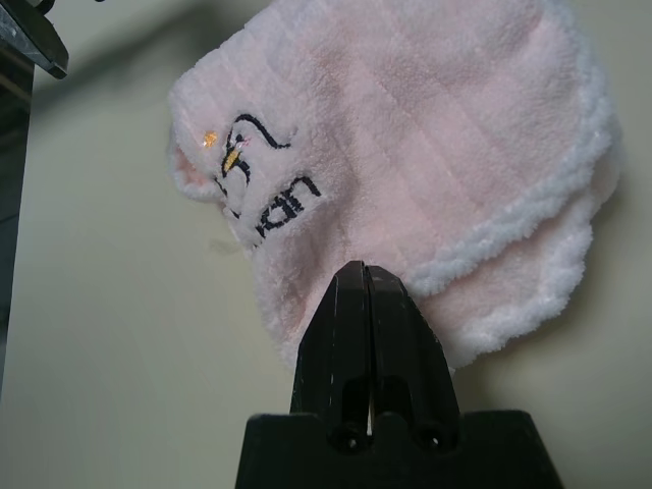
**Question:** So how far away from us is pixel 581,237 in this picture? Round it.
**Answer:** Estimated at 11cm.

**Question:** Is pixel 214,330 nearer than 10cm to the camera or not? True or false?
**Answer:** false

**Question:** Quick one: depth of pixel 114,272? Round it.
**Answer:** Pixel 114,272 sits about 22cm away.

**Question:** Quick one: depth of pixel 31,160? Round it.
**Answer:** That's 29cm.

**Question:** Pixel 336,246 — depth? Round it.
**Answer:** It's about 13cm away.

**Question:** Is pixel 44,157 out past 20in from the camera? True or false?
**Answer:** false

